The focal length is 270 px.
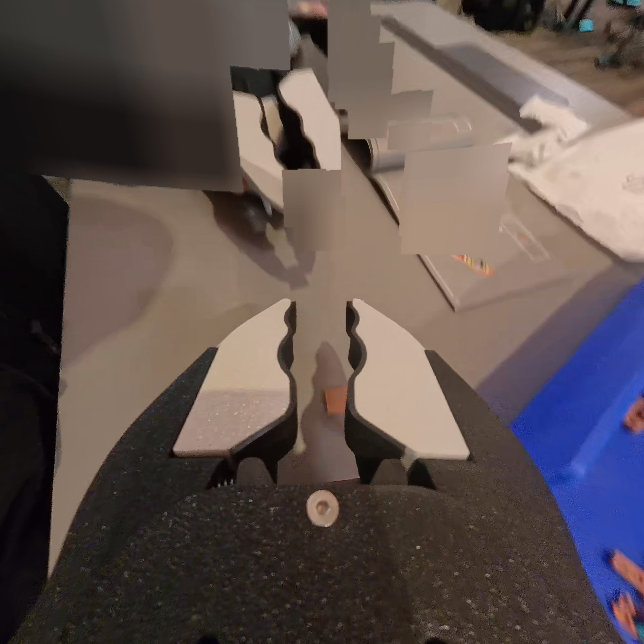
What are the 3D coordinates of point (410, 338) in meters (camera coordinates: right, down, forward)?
(0.033, 0.006, 0.100)

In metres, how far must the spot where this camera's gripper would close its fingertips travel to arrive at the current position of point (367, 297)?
0.097

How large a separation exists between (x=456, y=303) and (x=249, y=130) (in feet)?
0.648

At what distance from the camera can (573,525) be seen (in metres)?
0.157

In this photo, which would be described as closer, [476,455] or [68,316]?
[476,455]

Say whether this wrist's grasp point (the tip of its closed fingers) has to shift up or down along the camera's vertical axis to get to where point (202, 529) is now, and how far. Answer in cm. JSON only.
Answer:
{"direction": "down", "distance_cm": 4.5}

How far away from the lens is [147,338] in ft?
0.677

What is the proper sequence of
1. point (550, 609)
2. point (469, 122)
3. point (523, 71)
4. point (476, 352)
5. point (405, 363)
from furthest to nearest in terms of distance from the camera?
point (523, 71), point (469, 122), point (476, 352), point (405, 363), point (550, 609)

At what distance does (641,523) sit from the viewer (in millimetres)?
159

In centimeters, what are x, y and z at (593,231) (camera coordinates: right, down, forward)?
(27.0, -9.0, 26.9)

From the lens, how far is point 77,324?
0.209 meters

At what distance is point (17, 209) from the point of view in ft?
0.697

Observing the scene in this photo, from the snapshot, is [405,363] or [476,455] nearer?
[476,455]

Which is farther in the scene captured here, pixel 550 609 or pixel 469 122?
pixel 469 122

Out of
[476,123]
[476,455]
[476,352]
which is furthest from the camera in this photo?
[476,123]

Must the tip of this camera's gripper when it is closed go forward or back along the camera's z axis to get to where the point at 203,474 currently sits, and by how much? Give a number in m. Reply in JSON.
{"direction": "back", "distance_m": 0.086}

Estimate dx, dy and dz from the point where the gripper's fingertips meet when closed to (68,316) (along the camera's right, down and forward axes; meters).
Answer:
(-0.198, 0.005, 0.068)

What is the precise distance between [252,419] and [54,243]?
292 mm

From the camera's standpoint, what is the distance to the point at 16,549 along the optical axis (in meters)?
0.142

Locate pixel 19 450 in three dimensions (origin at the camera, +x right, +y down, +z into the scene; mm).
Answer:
(-170, 72, 152)

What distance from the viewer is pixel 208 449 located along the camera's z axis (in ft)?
0.206

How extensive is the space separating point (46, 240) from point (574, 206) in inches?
19.74

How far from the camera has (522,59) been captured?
498mm

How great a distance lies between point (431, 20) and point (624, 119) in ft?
1.474

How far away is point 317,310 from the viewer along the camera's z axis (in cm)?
22.4

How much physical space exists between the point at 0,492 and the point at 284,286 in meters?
0.201

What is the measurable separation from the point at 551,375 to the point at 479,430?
7.48 inches
